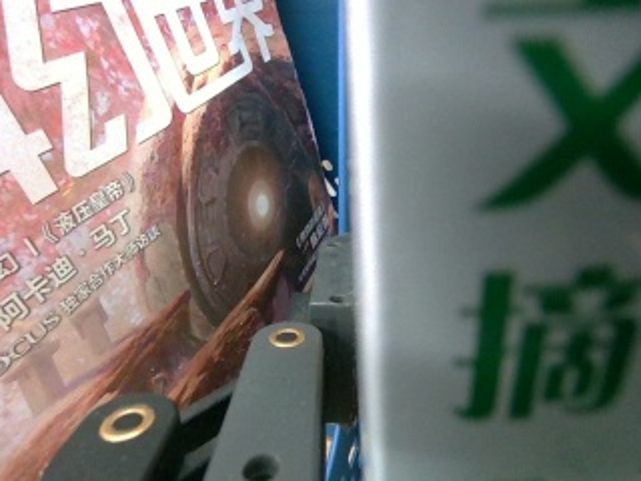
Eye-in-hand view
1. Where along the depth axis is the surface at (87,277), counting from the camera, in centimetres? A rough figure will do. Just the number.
12
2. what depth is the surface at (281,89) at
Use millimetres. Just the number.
207
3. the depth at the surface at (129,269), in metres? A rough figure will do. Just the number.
0.13
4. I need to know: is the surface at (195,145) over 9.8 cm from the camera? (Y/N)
Y
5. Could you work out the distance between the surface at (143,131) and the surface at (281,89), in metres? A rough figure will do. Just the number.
0.09
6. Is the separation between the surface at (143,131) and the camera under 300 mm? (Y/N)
Y
